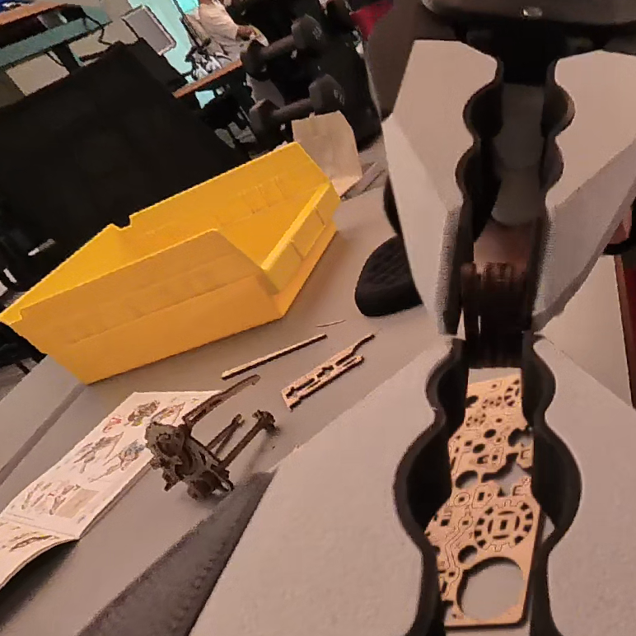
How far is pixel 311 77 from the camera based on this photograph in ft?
4.287

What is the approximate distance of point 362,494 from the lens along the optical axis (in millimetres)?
90

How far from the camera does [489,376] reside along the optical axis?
1.296ft

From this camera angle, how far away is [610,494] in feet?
0.265

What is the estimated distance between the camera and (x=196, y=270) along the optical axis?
0.656 metres

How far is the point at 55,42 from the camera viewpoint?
3048 mm
